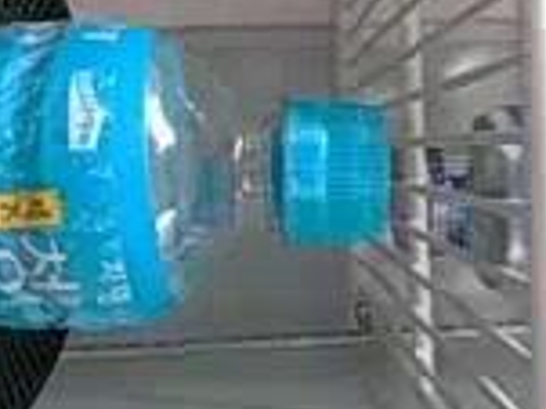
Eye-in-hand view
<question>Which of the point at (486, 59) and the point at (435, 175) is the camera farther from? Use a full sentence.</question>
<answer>Comparing the point at (486, 59) with the point at (435, 175), the object at greater depth is the point at (486, 59).</answer>
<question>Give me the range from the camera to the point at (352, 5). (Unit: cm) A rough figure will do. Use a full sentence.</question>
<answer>From the viewpoint of this photo, the point at (352, 5) is 46 centimetres away.</answer>
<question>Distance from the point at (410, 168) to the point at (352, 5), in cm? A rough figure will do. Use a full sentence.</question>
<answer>The 3D distance between the point at (352, 5) and the point at (410, 168) comes to 17 centimetres.</answer>
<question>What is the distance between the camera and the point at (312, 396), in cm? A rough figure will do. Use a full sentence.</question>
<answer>The camera sees the point at (312, 396) at a depth of 36 centimetres.</answer>
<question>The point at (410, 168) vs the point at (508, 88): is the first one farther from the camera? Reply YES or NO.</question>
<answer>NO.</answer>
